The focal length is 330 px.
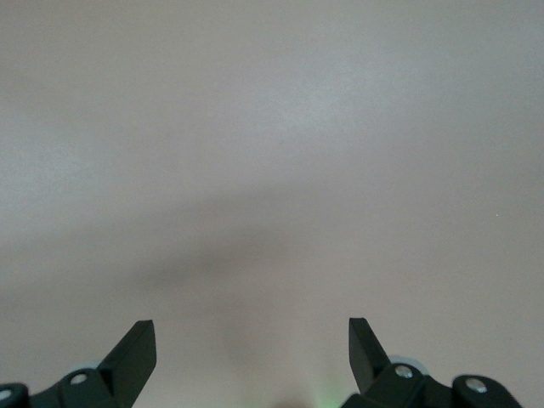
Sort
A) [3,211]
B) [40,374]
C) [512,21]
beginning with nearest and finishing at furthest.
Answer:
[512,21] < [3,211] < [40,374]

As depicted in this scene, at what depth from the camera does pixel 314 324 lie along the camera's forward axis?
673mm

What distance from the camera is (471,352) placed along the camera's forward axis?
2.223 ft

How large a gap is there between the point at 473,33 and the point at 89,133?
717 millimetres

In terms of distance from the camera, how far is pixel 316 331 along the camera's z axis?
676 mm

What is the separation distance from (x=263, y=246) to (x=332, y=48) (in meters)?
0.383

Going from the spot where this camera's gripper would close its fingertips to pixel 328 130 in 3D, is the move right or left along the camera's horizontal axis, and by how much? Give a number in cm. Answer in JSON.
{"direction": "right", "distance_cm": 11.1}

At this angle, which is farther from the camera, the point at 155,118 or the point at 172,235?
the point at 172,235

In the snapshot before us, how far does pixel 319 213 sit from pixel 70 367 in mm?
616

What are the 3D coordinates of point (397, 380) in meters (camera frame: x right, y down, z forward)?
(0.038, 0.054, 0.101)

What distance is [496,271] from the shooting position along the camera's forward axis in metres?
0.645

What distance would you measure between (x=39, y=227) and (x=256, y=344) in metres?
0.492

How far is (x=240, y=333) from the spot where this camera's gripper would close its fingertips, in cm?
56.0

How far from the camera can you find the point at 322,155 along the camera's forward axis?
0.612 metres

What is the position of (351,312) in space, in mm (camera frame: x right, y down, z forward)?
(157, 217, 666)

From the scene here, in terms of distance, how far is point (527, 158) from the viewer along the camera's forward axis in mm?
605

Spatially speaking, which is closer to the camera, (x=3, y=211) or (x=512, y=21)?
(x=512, y=21)

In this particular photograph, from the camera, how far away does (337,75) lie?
585 millimetres

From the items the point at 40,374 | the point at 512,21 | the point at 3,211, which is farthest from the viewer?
the point at 40,374

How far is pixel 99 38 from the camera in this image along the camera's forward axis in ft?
1.910

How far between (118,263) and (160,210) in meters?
0.142

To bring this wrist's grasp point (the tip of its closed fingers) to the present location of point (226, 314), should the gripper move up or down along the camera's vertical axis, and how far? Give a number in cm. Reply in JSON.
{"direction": "down", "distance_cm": 16.5}

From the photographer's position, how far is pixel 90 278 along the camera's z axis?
663 mm

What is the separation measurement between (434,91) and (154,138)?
0.520 metres

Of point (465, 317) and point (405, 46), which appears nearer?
point (405, 46)

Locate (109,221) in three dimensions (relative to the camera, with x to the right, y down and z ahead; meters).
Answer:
(-0.325, 0.032, 0.644)

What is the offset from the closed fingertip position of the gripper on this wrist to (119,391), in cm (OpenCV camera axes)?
(-4.6, 0.8, -4.5)
